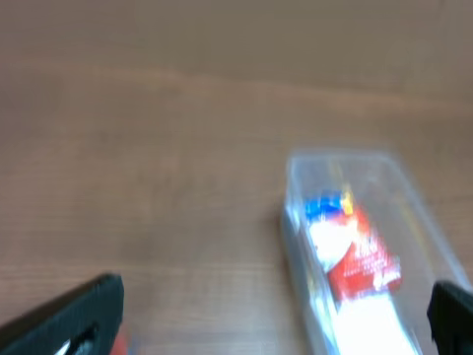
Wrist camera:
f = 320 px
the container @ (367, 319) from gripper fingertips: 9.8 inches
